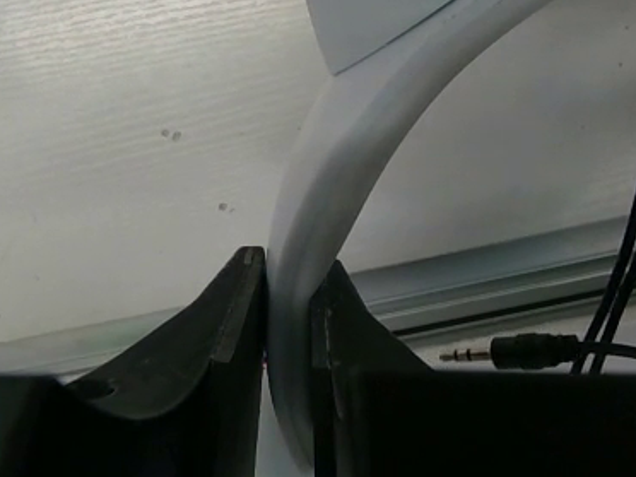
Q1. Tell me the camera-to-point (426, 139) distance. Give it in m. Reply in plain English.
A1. Approximately 0.302 m.

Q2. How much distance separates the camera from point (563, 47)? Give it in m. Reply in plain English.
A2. The camera is 0.289 m from point (563, 47).

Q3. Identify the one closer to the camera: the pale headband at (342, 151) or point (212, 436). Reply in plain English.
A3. Point (212, 436) sits closer.

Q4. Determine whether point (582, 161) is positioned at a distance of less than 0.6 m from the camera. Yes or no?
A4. yes

